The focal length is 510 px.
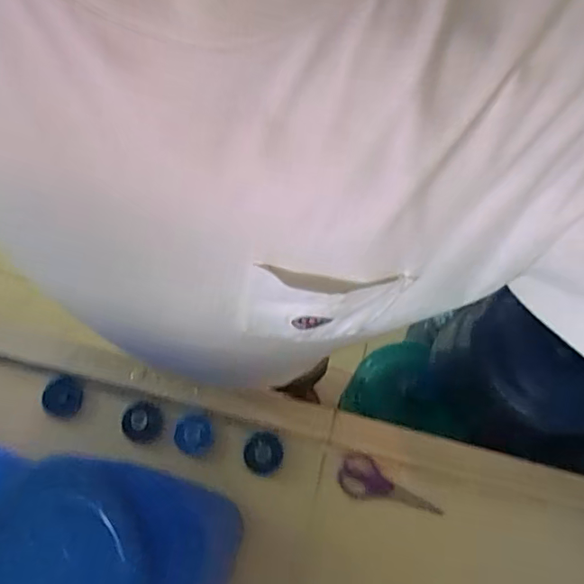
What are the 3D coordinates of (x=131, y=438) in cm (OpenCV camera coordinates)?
(-22.9, 20.9, 72.8)

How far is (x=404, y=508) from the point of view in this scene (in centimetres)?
72.4

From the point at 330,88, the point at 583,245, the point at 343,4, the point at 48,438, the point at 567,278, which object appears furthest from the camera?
the point at 48,438

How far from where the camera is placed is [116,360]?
77.0 centimetres

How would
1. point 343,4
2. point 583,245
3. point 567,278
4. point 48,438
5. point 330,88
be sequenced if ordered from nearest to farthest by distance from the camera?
point 343,4
point 330,88
point 583,245
point 567,278
point 48,438

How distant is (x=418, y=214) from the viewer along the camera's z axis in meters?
0.238

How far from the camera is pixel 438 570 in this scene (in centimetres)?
71.3

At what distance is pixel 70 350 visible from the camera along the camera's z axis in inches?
30.80

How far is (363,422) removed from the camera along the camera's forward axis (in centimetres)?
74.9

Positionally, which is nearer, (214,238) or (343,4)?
(343,4)

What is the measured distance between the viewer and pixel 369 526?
712 millimetres

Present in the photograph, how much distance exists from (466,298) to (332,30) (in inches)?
8.01

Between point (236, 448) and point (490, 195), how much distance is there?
598 millimetres

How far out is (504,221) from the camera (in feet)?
0.798

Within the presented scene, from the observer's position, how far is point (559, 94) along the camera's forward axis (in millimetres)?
187

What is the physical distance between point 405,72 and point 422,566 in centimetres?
71.6

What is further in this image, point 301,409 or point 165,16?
point 301,409

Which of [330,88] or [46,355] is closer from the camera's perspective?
[330,88]

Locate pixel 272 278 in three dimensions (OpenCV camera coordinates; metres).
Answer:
(-0.011, -0.008, 0.287)

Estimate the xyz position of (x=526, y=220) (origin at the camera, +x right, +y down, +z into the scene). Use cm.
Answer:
(11.0, -3.4, 24.0)

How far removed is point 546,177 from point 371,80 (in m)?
0.088

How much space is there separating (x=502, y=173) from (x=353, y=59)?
0.082 m

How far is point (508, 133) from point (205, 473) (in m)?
0.641
